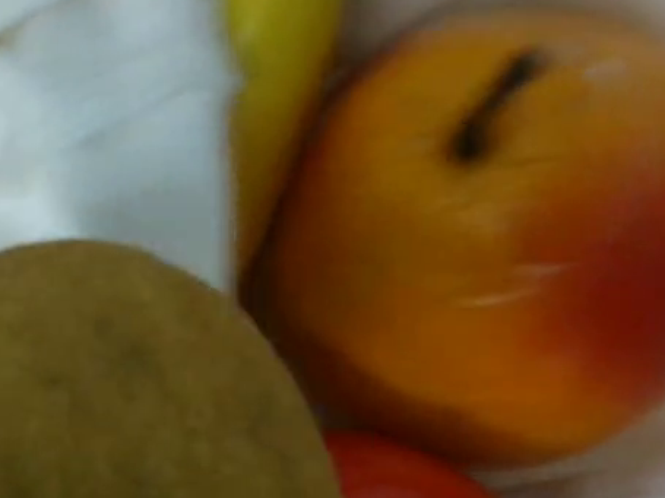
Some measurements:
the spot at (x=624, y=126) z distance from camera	222 mm
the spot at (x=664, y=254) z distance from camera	223 mm
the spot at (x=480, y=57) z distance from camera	225 mm
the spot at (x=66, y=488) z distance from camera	104 mm
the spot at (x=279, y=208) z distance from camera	231 mm
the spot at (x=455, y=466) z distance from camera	236 mm
